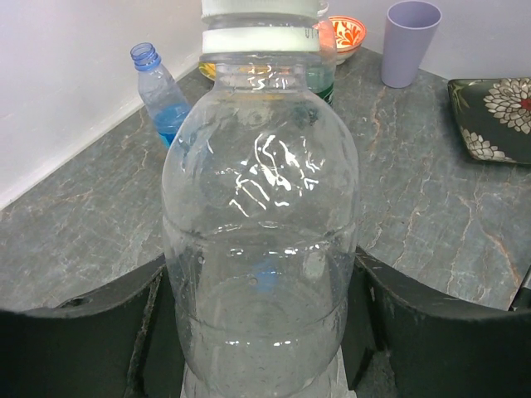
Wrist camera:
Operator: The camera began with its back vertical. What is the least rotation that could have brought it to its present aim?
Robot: 57°
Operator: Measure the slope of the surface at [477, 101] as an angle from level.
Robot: 9°
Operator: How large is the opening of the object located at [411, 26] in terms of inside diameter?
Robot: 7.2 cm
